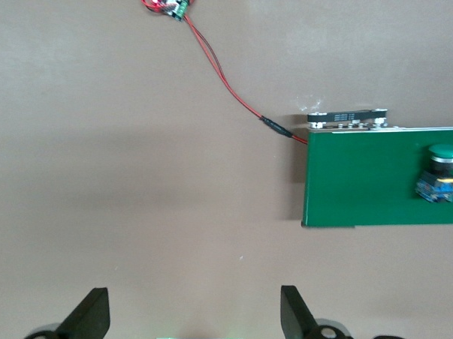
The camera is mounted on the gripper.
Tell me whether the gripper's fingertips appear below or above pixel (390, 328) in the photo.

above

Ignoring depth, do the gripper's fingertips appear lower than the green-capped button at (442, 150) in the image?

yes

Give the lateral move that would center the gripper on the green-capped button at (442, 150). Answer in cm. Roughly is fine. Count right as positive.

32

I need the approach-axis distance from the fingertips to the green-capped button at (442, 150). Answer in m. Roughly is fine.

0.24

